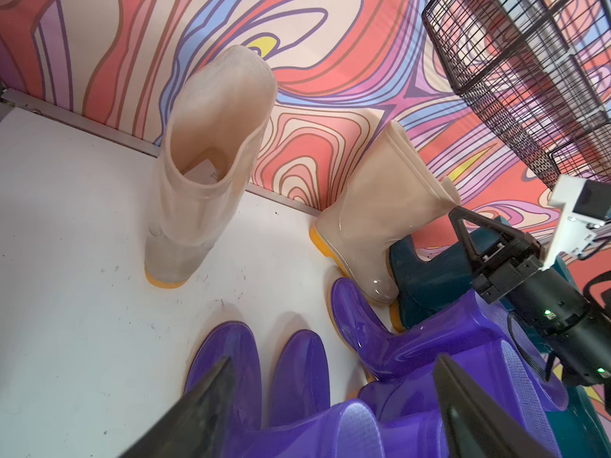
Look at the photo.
<question>Which image half, right or left, should the arm drop a lid in so it is on the other side from the purple boot seen at x=471, y=323?</question>
<answer>left</answer>
<question>If your eyes travel up the frame, which of the purple boot seen at x=471, y=323 or the beige boot seen at x=392, y=198 is the final one they meet?</question>
<answer>the beige boot</answer>
